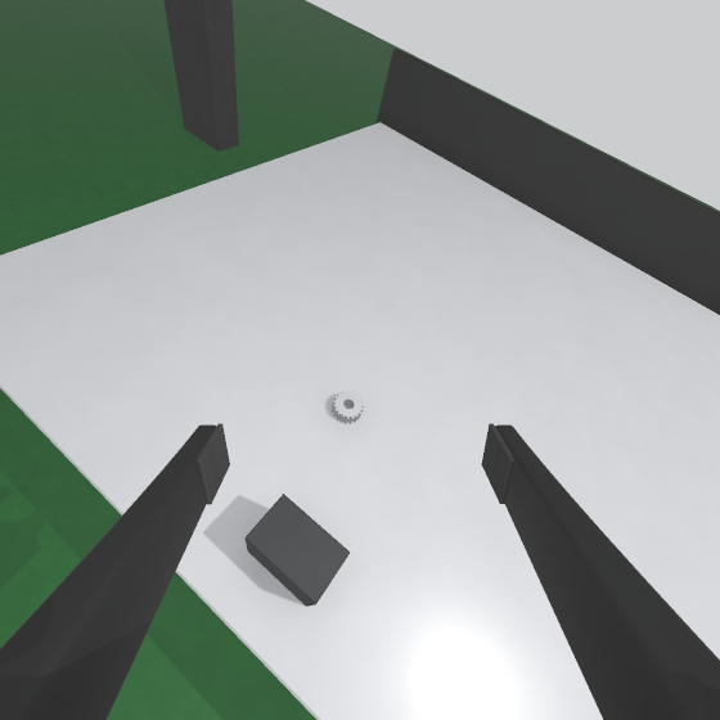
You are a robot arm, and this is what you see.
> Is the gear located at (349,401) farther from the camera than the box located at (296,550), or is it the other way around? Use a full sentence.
Of the gear located at (349,401) and the box located at (296,550), the one farther from the camera is the gear.
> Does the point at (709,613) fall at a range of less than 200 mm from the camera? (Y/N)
N
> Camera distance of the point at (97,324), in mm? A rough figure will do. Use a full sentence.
The camera is separated from the point at (97,324) by 428 mm.
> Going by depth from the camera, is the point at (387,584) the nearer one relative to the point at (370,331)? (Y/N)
Y
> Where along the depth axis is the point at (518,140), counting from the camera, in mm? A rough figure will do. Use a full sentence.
The distance between the camera and the point at (518,140) comes out to 800 mm.
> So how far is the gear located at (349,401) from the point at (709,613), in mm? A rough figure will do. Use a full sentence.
distance from the gear located at (349,401) to the point at (709,613) is roughly 460 mm
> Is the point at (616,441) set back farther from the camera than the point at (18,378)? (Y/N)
Y
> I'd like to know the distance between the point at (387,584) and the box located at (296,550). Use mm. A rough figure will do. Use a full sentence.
Going straight from the point at (387,584) to the box located at (296,550) covers 121 mm.
